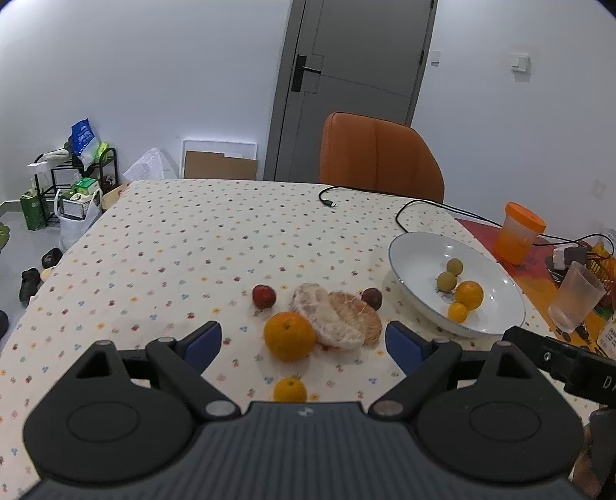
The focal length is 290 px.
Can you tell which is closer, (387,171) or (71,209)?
(387,171)

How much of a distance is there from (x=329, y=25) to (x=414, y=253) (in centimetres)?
156.6

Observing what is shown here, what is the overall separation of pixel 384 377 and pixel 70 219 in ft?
5.576

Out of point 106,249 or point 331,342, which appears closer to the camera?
point 331,342

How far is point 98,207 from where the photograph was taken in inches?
50.14

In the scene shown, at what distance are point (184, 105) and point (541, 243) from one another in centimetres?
179.9

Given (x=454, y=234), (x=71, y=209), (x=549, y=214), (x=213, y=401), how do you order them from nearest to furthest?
(x=213, y=401)
(x=454, y=234)
(x=549, y=214)
(x=71, y=209)

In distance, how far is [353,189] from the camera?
60.3cm

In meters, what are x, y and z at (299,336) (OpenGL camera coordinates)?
(-0.004, -0.062, -0.220)

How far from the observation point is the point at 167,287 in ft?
0.904

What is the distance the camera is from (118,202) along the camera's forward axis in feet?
1.323

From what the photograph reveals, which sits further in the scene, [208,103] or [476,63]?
[208,103]

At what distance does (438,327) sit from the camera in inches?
11.53

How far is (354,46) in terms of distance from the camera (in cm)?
132.1

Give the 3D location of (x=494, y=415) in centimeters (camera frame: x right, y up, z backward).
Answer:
(4.4, -3.7, -4.9)

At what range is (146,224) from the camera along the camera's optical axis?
14.35 inches

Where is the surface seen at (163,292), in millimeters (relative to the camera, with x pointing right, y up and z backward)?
(-146, -36, -268)

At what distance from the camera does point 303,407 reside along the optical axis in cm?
6.0

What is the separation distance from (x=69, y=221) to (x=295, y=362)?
64.39 inches

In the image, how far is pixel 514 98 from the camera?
80.7 centimetres

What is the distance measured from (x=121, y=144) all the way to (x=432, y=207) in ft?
5.783

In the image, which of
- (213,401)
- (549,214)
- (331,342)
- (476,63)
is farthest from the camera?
(476,63)

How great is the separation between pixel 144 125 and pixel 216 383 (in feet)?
5.732
